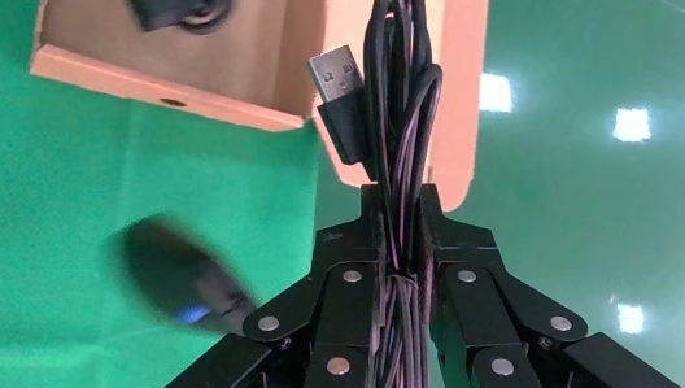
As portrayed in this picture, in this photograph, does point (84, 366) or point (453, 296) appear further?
point (84, 366)

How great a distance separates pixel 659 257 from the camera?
73.5 centimetres

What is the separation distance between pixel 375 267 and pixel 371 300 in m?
0.013

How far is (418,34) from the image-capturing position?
143 mm

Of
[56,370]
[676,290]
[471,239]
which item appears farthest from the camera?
[676,290]

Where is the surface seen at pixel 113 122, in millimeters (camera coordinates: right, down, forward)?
(-154, -48, 388)

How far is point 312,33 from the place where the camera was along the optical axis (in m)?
0.424

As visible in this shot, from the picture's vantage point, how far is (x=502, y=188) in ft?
1.910

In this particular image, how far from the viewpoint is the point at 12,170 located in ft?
1.166

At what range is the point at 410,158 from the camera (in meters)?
0.142

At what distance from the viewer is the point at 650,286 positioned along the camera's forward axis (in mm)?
719

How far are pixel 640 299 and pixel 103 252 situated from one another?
25.12 inches

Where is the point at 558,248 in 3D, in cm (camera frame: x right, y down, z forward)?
(24.3, 6.1, 62.5)

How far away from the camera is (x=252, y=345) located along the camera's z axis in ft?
0.319

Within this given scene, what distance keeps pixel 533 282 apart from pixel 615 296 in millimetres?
156

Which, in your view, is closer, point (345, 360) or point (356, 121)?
point (345, 360)

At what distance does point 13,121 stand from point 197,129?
115mm
